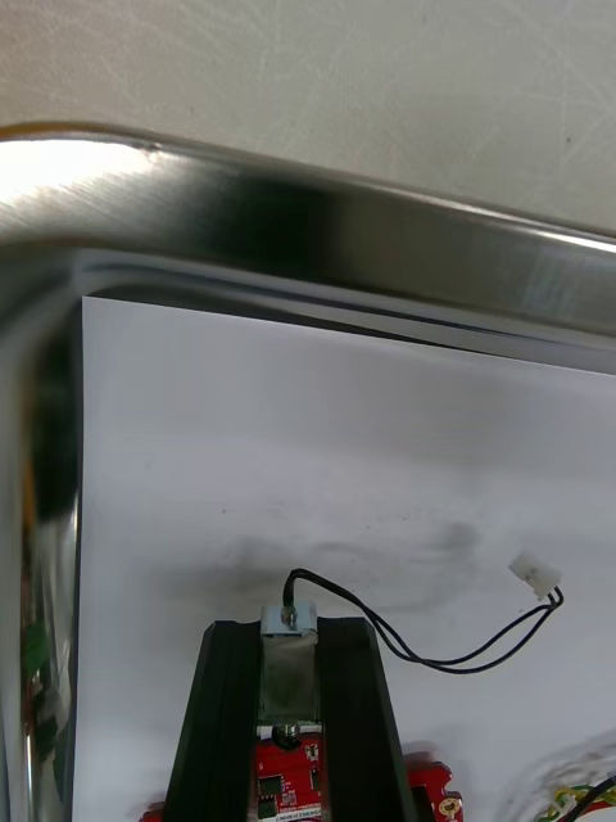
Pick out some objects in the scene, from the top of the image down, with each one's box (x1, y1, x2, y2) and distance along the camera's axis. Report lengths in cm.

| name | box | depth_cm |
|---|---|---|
| silver metal tray | [0, 126, 616, 822] | 5.3 |
| white paper sheet | [74, 299, 616, 822] | 9.7 |
| red circuit board | [255, 733, 322, 822] | 13.3 |
| red circuit board | [406, 758, 463, 822] | 13.7 |

